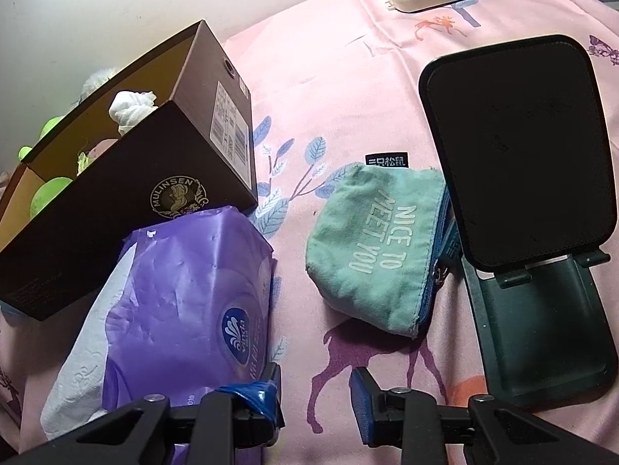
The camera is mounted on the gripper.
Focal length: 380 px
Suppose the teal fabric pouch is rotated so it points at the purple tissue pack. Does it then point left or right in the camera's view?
Left.
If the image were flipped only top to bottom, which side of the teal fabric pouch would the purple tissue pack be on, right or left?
Left.
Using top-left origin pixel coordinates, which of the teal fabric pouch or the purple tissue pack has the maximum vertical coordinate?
The purple tissue pack.
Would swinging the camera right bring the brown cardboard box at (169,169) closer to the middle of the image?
No.
